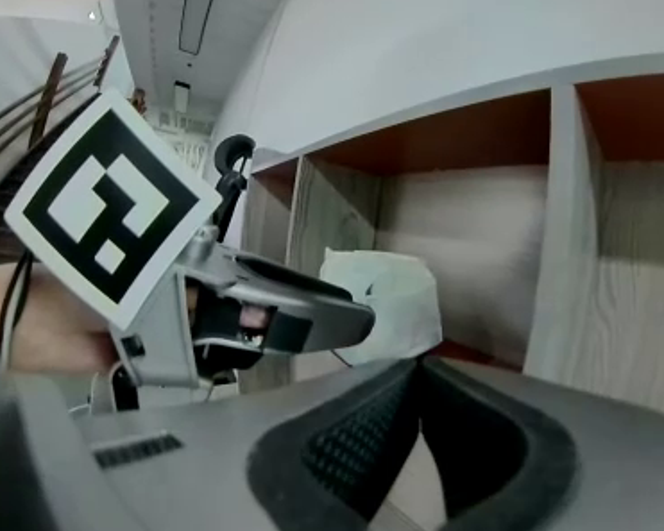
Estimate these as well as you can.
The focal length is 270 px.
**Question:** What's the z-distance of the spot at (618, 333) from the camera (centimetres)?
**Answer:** 13.6

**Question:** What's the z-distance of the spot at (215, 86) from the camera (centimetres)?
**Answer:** 324.5

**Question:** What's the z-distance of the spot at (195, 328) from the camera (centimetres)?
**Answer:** 14.1

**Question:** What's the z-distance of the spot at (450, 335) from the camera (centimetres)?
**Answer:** 28.9

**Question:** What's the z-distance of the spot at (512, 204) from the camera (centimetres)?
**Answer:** 21.8

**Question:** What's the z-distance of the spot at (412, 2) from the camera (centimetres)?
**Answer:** 33.5

